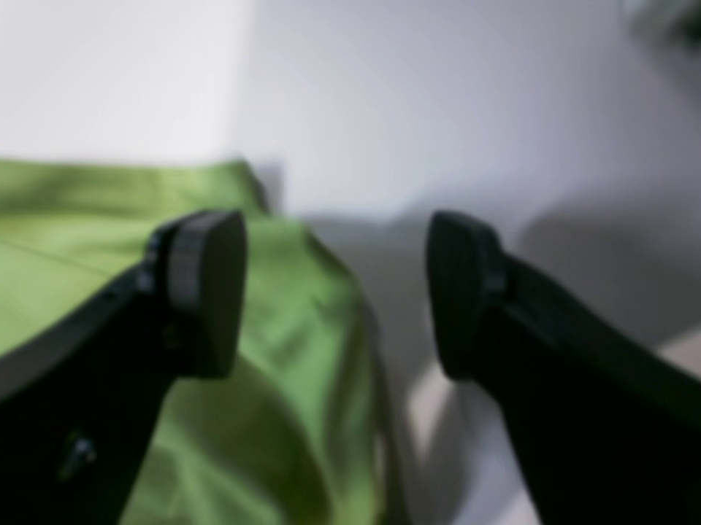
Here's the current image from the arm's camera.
1. How far is the t-shirt at pixel (11, 278) to the surface at (388, 375)? Answer in cm.
roughly 17.2 cm
2. Report the depth value at the t-shirt at pixel (11, 278). Answer in cm.
roughly 17.1 cm
3. Compute the depth of the surface at (407, 56) in camera coordinates. Answer in cm.
roughly 18.4 cm
4. How far does the camera sit from the surface at (388, 375)? Answer in cm.
roughly 16.7 cm
